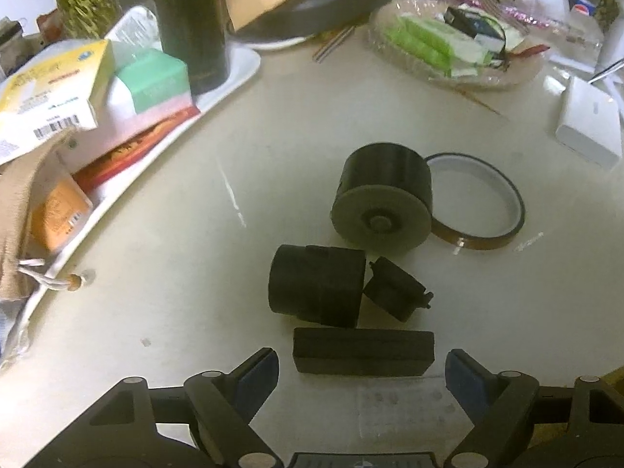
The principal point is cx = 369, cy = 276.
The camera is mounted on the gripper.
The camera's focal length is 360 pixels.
> Estimate where the wide black drum is relative to the camera in 3D, returning x, y, z in cm with axes x forward, y left, z up.
19.1, -1.1, 3.9
> Express the location of the black cylinder relative to the camera as a 3D vector in cm, with the axes being x forward, y left, z up.
17.4, 2.2, -0.6
> Tell me the coordinates of the dark flask in the camera's frame of reference, where the axes are x forward, y left, z up, in cm.
23.9, 15.9, 23.1
